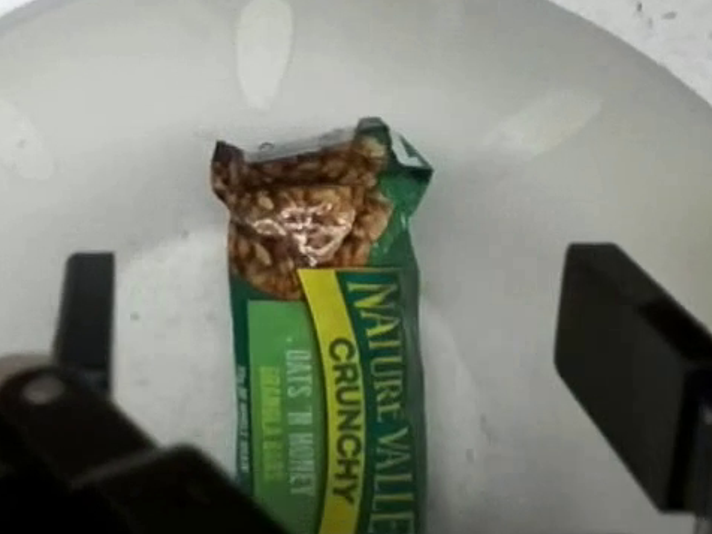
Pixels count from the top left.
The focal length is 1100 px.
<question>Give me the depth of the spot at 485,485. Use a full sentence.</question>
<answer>The spot at 485,485 lies at roughly 27 cm from the camera.</answer>
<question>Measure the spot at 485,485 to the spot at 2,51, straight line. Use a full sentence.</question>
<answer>A string stretched from the spot at 485,485 to the spot at 2,51 would measure 15 cm.</answer>
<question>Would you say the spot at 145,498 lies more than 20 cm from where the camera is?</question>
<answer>no</answer>
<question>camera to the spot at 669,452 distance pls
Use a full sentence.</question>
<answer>Seen from the camera, the spot at 669,452 lies at a depth of 15 cm.</answer>
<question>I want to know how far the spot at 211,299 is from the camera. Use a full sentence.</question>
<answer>The distance between the lens and the spot at 211,299 is 25 cm.</answer>
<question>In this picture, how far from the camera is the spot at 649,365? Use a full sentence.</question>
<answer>By my estimate, the spot at 649,365 is 15 cm from the camera.</answer>
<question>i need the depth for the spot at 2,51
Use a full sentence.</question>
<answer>From where the picture was taken, the spot at 2,51 is about 19 cm away.</answer>
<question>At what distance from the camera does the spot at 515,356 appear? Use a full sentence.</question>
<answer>The depth of the spot at 515,356 is 26 cm.</answer>
